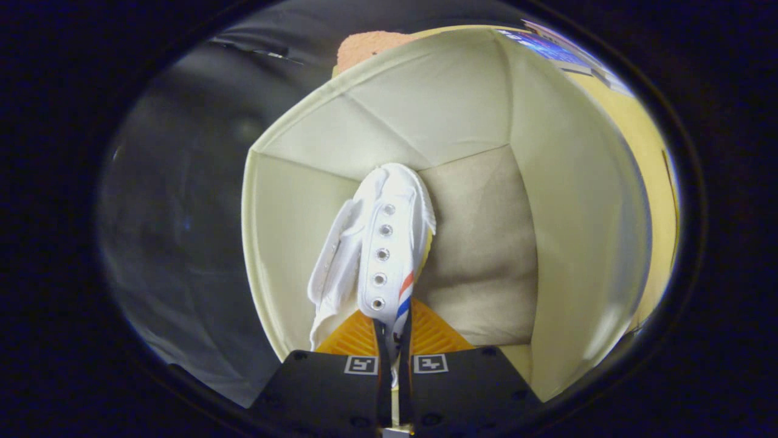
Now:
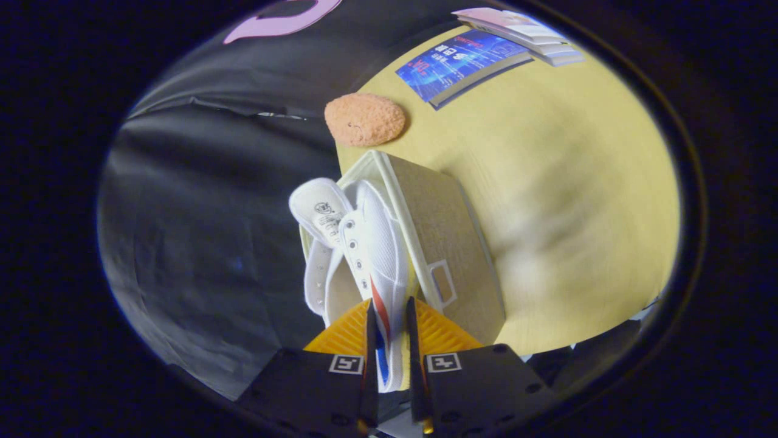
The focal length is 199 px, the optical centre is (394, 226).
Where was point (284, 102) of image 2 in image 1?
[291, 43]
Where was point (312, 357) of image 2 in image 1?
on the gripper
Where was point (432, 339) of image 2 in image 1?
on the gripper
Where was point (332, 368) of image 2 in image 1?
on the gripper
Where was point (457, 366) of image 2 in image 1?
on the gripper
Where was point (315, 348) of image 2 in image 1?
on the gripper
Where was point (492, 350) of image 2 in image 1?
on the gripper
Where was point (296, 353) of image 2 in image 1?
on the gripper
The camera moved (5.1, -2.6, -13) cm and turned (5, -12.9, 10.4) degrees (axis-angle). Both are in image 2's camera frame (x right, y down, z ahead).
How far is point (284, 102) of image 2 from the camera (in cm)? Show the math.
Same point in image 1: (291, 43)
Lens distortion: too large to triangulate
Estimated depth ~ 49.2 cm
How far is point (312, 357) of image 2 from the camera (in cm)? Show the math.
Same point in image 1: it moves with the camera, so can't triangulate
Estimated depth ~ 6.3 cm
